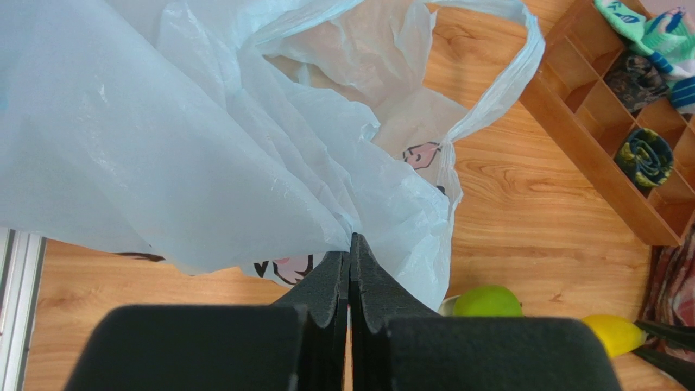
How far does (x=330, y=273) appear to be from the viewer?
10.0cm

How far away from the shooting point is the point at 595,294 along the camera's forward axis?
51.2 centimetres

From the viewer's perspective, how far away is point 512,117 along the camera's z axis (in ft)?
1.65

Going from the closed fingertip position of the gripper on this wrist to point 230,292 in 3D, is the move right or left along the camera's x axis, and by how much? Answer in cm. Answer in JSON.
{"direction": "left", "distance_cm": 12.5}

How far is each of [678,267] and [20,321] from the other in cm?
81.2

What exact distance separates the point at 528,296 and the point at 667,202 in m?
0.31

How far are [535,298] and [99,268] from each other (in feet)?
1.69

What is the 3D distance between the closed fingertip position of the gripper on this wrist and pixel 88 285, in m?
0.31

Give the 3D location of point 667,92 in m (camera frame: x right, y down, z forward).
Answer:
(0.459, -0.155, 0.508)

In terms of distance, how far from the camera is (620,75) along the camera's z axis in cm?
48.4

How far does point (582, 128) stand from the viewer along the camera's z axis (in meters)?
0.48

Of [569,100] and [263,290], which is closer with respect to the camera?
[263,290]

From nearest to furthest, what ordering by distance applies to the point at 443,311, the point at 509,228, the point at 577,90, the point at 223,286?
the point at 223,286
the point at 443,311
the point at 509,228
the point at 577,90

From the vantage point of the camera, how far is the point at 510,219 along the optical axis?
0.48m

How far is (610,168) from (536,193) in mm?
109

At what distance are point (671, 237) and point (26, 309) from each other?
0.79 meters

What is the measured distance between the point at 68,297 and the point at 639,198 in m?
0.70

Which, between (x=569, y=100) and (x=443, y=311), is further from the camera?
(x=569, y=100)

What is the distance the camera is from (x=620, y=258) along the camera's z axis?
536 millimetres

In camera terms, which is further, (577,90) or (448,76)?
(577,90)

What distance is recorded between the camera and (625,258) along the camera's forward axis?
0.54 metres

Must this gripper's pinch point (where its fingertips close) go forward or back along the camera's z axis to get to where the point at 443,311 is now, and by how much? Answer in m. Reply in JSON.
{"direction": "forward", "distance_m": 0.270}

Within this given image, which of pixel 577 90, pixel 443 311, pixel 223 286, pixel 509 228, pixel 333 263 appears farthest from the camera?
pixel 577 90

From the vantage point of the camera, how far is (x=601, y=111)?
53.3 cm

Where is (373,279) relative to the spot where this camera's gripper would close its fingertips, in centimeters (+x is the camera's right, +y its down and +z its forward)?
(0.6, 0.3, -5.3)

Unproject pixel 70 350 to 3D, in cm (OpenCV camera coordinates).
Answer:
(-25.5, 13.7, 31.5)

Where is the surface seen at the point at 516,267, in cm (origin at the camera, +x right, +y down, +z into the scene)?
(22.1, 9.3, 47.4)
